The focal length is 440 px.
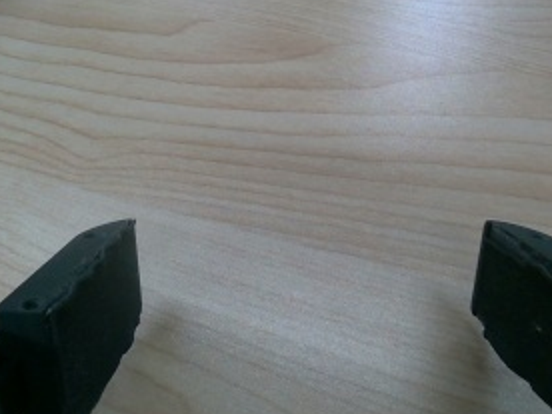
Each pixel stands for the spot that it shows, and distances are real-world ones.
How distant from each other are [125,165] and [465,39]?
5.13 inches

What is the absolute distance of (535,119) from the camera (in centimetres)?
14.1

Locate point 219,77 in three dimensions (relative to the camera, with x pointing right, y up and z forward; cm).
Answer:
(-2.0, 4.6, 15.3)

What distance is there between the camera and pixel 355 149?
0.441ft

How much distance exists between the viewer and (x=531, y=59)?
0.515 ft

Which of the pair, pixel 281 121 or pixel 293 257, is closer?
pixel 293 257

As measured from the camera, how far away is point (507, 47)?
6.33 inches

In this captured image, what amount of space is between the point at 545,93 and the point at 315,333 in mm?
115

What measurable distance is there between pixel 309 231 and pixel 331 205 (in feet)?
0.035

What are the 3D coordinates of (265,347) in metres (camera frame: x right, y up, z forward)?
(-0.003, -0.033, 0.102)

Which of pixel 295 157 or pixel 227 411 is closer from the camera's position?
pixel 227 411

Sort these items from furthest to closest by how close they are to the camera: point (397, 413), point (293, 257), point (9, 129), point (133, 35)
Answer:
point (133, 35)
point (9, 129)
point (293, 257)
point (397, 413)

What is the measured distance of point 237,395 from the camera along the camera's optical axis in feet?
0.315

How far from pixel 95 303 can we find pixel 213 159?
6.9 centimetres

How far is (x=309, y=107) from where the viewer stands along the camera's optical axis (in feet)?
0.474

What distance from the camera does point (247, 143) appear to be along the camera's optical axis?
0.136 m

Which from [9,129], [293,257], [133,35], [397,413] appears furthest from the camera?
[133,35]

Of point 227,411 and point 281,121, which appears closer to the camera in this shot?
point 227,411

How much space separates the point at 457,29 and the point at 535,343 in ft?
0.435

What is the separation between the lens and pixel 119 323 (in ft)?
0.264

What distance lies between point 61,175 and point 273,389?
0.088 metres

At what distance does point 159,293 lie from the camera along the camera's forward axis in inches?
4.31

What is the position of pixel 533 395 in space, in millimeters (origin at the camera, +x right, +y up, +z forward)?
(57, -42, 96)
